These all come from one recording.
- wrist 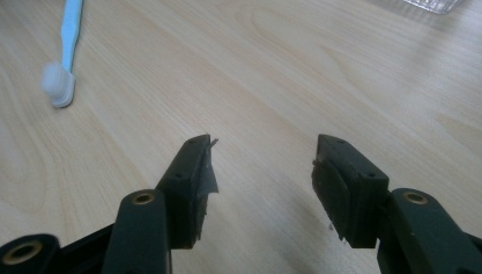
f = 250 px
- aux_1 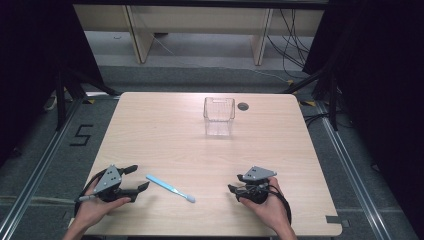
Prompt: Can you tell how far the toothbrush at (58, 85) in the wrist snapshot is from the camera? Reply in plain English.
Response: Relative to the camera, the toothbrush at (58, 85) in the wrist snapshot sits at a depth of 0.151m.

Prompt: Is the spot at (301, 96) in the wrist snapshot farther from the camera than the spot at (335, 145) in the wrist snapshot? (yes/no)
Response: Yes.

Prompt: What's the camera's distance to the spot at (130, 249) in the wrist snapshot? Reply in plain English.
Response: The range from the camera to the spot at (130, 249) in the wrist snapshot is 0.051m.

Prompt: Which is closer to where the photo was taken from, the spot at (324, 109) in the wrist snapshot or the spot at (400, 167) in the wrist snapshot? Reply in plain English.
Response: Out of the spot at (324, 109) in the wrist snapshot and the spot at (400, 167) in the wrist snapshot, closest to the camera is the spot at (400, 167) in the wrist snapshot.

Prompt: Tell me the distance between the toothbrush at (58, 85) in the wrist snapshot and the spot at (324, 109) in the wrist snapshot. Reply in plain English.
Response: Taking depth into account, the toothbrush at (58, 85) in the wrist snapshot and the spot at (324, 109) in the wrist snapshot are 0.161m apart.

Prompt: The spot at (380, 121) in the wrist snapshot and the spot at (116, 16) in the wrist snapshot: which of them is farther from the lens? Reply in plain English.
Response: Comparing the spot at (380, 121) in the wrist snapshot with the spot at (116, 16) in the wrist snapshot, the object at greater depth is the spot at (116, 16) in the wrist snapshot.

